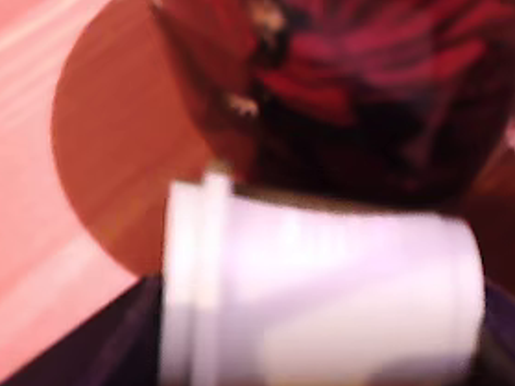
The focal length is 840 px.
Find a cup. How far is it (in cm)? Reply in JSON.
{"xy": [290, 301], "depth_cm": 10.8}
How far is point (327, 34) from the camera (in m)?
0.102
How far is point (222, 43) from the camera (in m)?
0.115
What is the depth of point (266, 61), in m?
0.112
